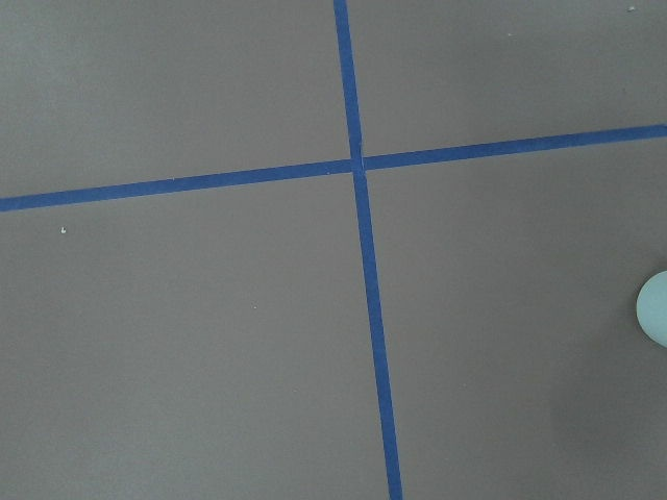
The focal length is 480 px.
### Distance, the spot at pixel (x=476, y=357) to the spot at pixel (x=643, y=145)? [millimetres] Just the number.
202

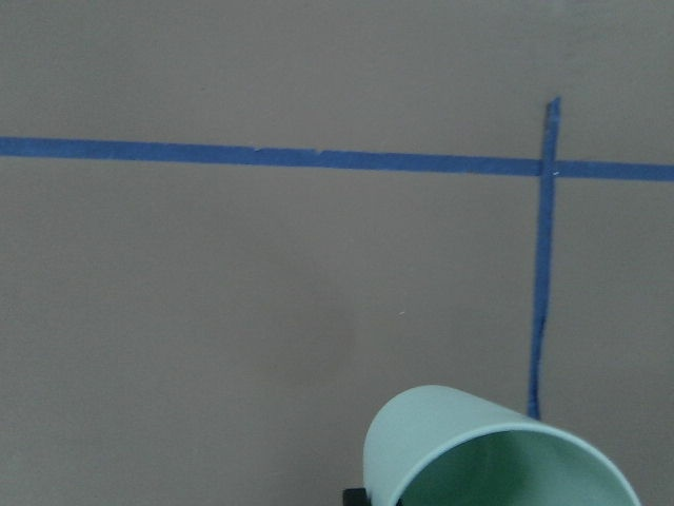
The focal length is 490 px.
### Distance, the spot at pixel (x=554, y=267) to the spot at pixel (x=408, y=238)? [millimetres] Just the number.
88

